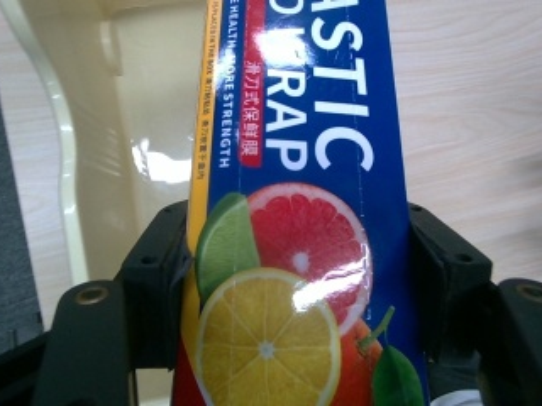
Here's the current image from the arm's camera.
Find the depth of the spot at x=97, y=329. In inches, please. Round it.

2in

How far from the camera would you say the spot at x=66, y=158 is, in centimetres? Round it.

22cm

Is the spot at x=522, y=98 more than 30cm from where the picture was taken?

yes

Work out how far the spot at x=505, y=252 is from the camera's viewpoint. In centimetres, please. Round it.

45cm

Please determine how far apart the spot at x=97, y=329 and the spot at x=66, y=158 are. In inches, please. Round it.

8in

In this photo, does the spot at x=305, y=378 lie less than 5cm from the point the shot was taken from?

no

